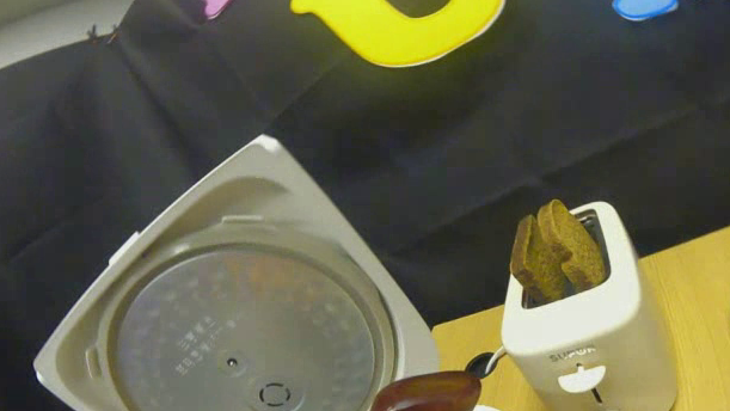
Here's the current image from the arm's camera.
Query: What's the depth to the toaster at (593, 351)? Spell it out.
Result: Twenty-two centimetres
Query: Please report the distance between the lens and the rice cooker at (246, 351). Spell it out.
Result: Twenty centimetres
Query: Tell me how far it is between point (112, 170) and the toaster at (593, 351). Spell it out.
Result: One hundred six centimetres
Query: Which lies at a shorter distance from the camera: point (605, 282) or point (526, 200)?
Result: Point (605, 282)
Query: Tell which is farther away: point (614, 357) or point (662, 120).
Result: Point (662, 120)
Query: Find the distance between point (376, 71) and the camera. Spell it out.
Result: Sixty-one centimetres
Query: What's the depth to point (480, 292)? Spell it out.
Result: Seventy-two centimetres
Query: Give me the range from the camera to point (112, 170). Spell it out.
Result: Eighty-four centimetres
